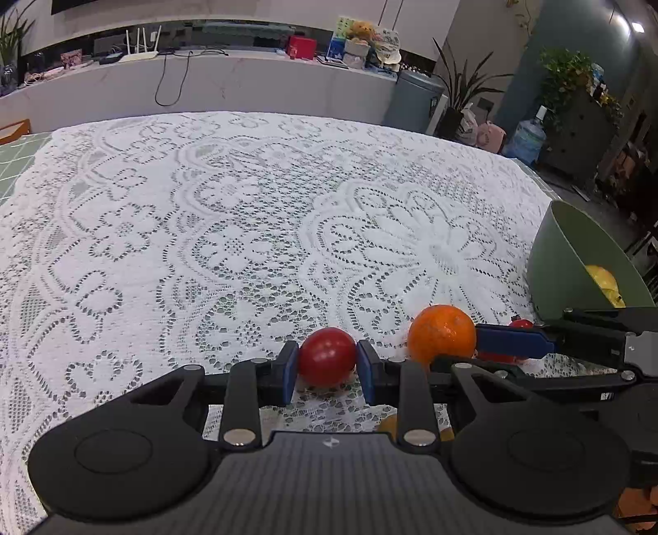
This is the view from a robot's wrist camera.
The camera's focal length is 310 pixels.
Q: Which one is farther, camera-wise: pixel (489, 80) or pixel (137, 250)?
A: pixel (489, 80)
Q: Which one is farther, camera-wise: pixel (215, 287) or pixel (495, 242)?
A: pixel (495, 242)
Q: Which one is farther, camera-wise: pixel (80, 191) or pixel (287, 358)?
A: pixel (80, 191)
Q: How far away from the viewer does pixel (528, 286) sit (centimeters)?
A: 28.1
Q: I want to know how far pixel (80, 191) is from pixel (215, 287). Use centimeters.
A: 19.6
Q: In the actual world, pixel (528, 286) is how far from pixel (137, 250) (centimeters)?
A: 36.7
